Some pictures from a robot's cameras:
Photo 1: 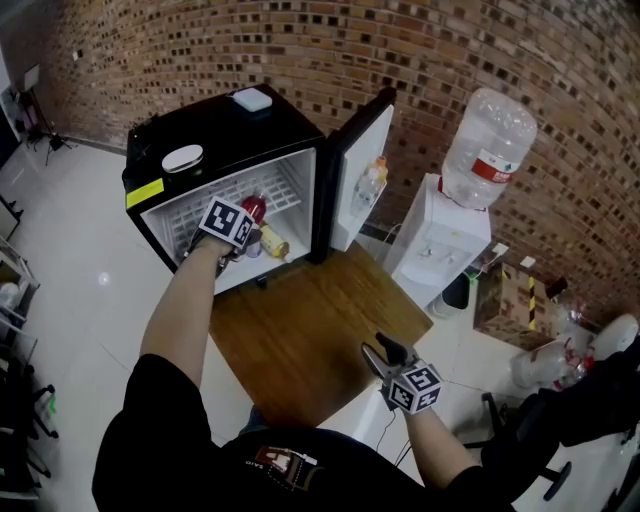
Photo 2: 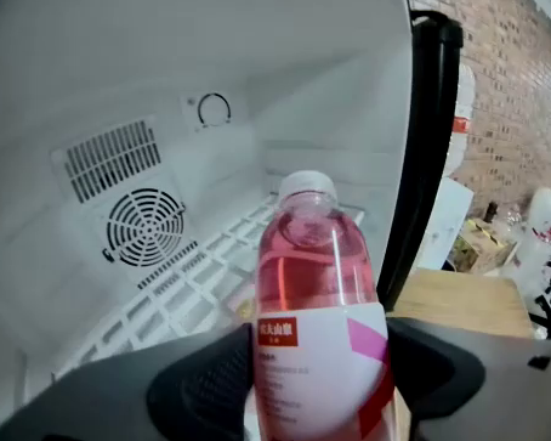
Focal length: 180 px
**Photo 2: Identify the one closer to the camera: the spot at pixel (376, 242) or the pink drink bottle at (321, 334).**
The pink drink bottle at (321, 334).

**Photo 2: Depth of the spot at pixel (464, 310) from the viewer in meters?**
0.256 meters.

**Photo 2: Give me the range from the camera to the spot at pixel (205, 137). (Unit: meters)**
0.215 meters.

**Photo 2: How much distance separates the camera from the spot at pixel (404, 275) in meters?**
0.244 meters.

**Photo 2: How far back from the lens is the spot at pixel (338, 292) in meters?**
0.076 meters.

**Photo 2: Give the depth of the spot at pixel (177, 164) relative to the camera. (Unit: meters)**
0.198 meters.

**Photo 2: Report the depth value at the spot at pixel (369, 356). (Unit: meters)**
0.064 meters.

